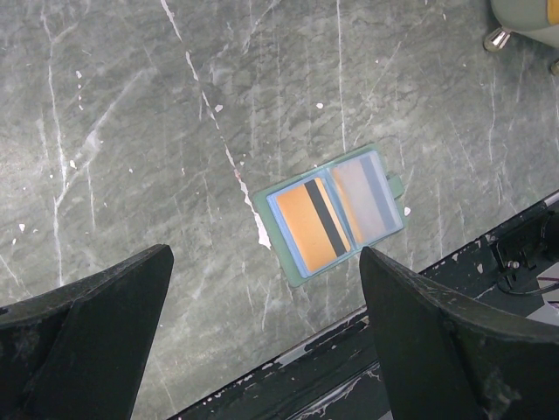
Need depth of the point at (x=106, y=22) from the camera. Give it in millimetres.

320mm

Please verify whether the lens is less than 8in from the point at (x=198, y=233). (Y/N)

N

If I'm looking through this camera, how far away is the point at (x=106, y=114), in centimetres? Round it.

31cm

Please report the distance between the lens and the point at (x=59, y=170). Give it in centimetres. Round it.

30cm

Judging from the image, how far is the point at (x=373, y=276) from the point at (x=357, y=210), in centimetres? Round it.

24cm

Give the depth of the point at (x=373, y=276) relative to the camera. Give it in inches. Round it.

5in

